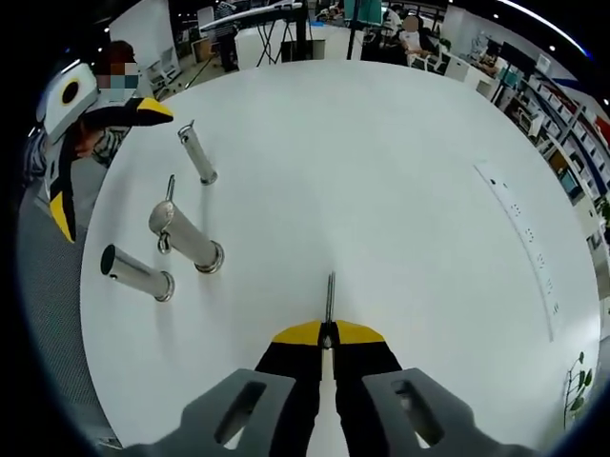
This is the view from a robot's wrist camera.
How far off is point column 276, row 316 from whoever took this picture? 4.9 inches
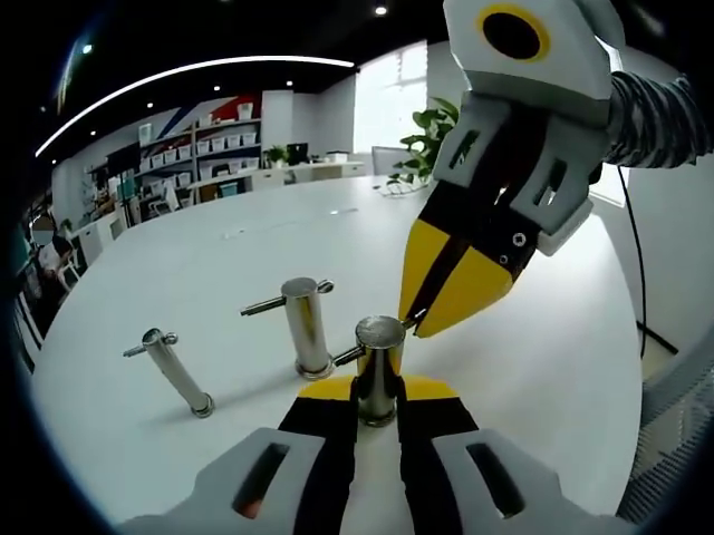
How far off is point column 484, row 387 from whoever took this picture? 5.1 inches
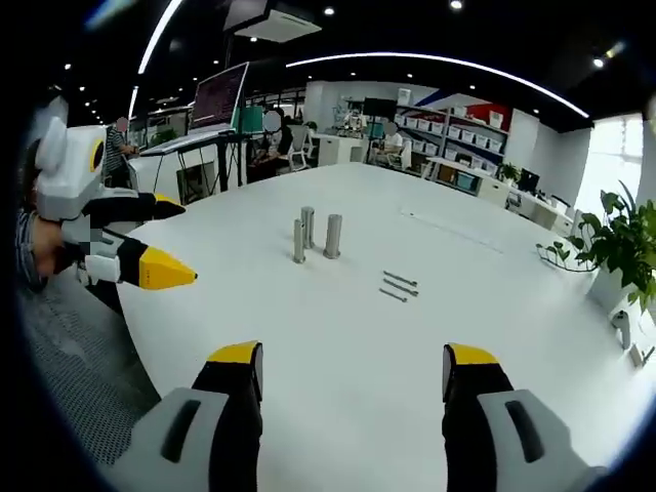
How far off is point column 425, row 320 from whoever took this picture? 9.3 inches
